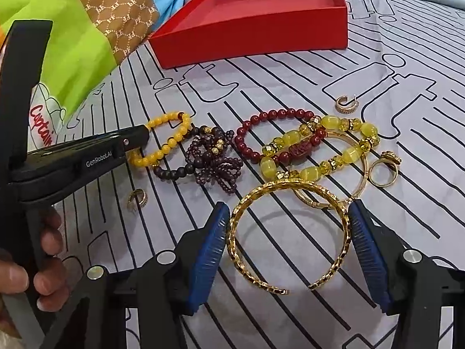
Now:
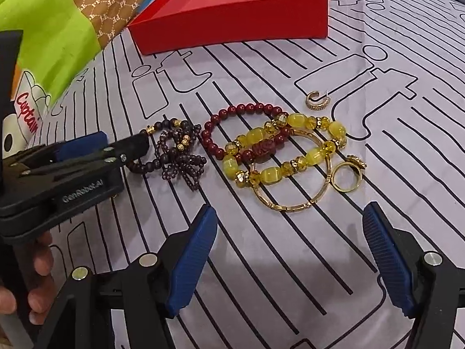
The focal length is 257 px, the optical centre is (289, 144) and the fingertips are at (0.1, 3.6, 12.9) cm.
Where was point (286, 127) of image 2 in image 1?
[321, 129]
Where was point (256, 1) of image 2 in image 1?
[276, 13]
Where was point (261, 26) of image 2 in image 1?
[283, 39]
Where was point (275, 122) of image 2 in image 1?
[310, 124]
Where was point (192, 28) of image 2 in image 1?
[213, 41]
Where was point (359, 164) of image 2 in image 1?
[395, 160]
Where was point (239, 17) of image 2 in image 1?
[260, 29]
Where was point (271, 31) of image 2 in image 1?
[293, 44]
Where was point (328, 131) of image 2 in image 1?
[360, 132]
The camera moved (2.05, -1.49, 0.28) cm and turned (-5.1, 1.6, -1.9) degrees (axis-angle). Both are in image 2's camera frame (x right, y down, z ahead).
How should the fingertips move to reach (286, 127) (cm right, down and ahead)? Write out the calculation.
In image 1: (321, 129)
Lens distortion: small
Corrected for the turn = (321, 129) rotated by (5.1, -1.6, 1.9) degrees = (315, 107)
Disparity in x = 315 − 286 = 29 px
Pixels from centre = 315 − 289 = 26 px
Depth = (focal length × move right − pixels from centre × move ahead) ÷ disparity = (257 × 2.05 − 26 × 0.28) ÷ 29 = (526.85 − 7.28) ÷ 29 = 519.57 ÷ 29 = 17.9 cm
Right of the camera = (x − centre x) × depth ÷ focal length = (286 − 289) × 17.9 ÷ 257 = -0.2 cm
Down from the camera = (y − centre y) × depth ÷ focal length = (127 − 144) × 17.9 ÷ 257 = -1.2 cm
Offset = (right, down, depth) − fingertips = (-0.2, -1.2, 17.9) − (0.1, 3.6, 12.9) = (-0.3, -4.8, 5.0) cm
Between the fingers? no
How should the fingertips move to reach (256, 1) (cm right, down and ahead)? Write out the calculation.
In image 1: (276, 13)
Lens distortion: too large to triangulate
Depth ≈ 22.2 cm
Right of the camera ≈ -3.2 cm
Down from the camera ≈ -14.0 cm
Offset = (right, down, depth) − fingertips = (-3.2, -14.0, 22.2) − (0.1, 3.6, 12.9) = (-3.3, -17.6, 9.3) cm
Between the fingers? no
